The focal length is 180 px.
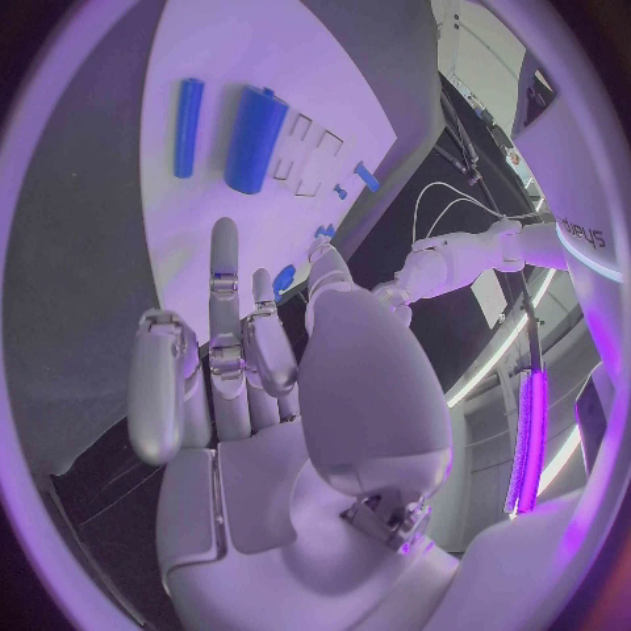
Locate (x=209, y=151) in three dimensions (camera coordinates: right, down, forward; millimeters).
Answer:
(-71, -94, 94)

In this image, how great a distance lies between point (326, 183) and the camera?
227mm

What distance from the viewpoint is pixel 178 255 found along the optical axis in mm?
136

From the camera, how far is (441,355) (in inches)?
36.36

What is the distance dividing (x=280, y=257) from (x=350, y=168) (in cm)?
16.7

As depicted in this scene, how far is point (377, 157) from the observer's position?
271 mm

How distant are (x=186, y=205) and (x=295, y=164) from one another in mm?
105

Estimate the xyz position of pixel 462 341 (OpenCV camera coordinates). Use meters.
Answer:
(0.973, 0.132, 0.872)

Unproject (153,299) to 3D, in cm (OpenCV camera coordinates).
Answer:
(-15.8, -1.3, 13.8)

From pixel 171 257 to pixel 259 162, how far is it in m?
0.105

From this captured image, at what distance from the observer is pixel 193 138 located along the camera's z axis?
74 millimetres

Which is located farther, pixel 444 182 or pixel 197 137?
pixel 444 182

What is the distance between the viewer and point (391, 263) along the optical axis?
73.6 centimetres

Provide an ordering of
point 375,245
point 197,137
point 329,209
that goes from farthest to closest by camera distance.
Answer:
point 375,245 → point 329,209 → point 197,137

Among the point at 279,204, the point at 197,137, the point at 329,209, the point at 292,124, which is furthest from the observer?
the point at 329,209

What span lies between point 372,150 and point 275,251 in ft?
0.722

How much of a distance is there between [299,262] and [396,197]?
21.79 inches

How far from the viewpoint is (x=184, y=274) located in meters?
0.158

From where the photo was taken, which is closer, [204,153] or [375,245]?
[204,153]

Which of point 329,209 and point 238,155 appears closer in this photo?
point 238,155

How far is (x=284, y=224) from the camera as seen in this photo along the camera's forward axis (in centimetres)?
23.7

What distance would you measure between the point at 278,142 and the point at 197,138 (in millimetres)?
68

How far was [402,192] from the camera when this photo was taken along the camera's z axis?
612 mm
